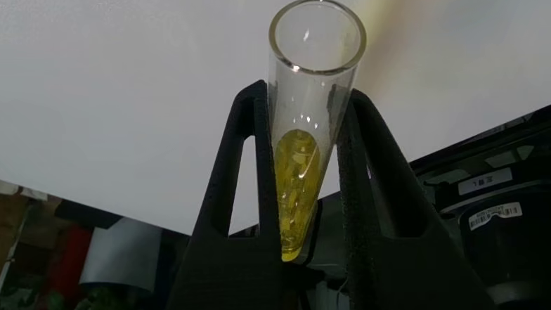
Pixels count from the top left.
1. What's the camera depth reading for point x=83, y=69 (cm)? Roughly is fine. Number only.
25
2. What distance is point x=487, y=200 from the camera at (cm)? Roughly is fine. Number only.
33
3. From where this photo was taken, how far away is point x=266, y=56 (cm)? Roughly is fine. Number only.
23
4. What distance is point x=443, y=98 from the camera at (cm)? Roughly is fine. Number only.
26
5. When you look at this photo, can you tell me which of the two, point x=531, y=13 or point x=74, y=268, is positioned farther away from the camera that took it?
point x=74, y=268
